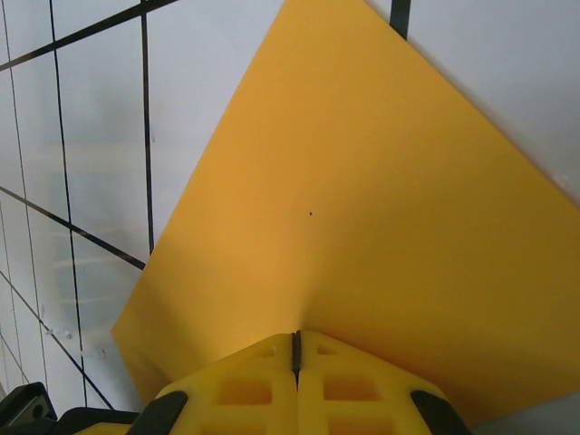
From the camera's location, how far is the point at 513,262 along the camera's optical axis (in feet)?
0.197

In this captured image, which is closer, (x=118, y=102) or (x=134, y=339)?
(x=118, y=102)

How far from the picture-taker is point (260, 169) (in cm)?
9.8

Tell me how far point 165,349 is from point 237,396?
91 millimetres

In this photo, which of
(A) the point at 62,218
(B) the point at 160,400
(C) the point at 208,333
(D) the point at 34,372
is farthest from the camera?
(D) the point at 34,372

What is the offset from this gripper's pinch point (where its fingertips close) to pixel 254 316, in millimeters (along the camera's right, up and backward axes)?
(-13, 6, -15)

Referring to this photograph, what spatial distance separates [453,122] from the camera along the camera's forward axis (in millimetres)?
64

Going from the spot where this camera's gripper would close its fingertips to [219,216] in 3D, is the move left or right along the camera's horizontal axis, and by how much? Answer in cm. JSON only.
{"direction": "left", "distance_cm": 2.4}

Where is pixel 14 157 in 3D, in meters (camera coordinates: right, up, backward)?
(-0.220, 0.051, -0.284)

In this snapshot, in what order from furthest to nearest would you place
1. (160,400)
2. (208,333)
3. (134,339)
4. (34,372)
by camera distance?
(34,372), (134,339), (208,333), (160,400)

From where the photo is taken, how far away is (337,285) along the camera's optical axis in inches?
3.37

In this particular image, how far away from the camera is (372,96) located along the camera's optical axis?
7.3cm

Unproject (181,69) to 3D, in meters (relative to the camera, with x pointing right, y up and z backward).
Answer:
(-0.035, 0.050, -0.116)

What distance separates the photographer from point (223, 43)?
0.101 metres

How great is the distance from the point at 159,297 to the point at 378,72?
12.2cm

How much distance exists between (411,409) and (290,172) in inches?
2.27

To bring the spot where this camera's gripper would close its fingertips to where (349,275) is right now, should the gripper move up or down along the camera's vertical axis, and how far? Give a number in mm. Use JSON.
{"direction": "up", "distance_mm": 22}

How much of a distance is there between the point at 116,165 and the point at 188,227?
0.059m

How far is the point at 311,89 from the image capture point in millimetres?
83

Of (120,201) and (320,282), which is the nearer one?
(320,282)

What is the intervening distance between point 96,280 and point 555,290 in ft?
0.670

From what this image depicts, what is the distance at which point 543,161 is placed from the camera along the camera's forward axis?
5.6cm

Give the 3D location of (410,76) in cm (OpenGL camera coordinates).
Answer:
(2.3, 2.7, -6.7)

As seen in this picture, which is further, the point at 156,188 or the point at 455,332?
the point at 156,188

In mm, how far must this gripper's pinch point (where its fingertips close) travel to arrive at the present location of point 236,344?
31

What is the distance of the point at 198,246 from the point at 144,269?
0.046m

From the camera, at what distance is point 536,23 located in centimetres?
5.4
